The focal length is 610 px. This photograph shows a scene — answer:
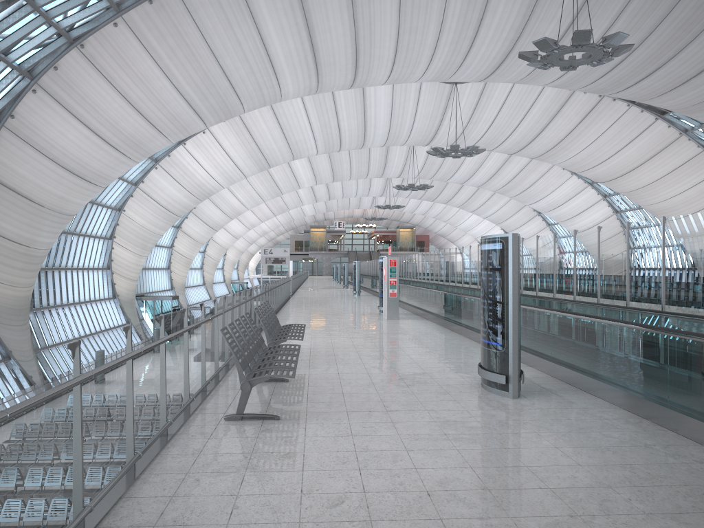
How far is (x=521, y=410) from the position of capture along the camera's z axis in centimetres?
637

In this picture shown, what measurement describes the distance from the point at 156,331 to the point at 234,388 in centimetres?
245

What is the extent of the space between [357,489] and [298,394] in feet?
10.4

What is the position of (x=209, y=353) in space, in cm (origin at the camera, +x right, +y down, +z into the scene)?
(-184, 116, 788)

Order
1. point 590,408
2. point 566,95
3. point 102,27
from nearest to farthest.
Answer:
point 590,408 < point 102,27 < point 566,95

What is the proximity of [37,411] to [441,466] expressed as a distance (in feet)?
9.24

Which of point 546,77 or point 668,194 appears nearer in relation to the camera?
point 546,77

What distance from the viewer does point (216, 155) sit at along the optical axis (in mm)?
44382

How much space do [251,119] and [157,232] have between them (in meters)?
12.4

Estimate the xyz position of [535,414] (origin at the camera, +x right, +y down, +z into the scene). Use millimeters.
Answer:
(1860, 1525, 6190)

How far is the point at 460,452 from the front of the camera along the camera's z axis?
4893 mm

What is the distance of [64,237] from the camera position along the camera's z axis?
3674cm

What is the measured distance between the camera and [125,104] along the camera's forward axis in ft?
87.9

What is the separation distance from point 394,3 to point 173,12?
9.10m

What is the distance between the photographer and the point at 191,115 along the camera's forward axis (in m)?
29.6

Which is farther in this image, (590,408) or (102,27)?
(102,27)

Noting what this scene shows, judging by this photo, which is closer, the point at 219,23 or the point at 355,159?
the point at 219,23

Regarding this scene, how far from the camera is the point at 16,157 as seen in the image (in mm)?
26038

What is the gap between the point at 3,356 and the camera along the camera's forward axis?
29.0m

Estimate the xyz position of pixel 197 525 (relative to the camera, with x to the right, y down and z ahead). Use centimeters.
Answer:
(-89, 150, 351)

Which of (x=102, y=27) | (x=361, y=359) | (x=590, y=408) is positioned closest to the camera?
(x=590, y=408)

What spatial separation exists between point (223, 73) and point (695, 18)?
21053mm

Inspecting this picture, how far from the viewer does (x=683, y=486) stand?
414cm
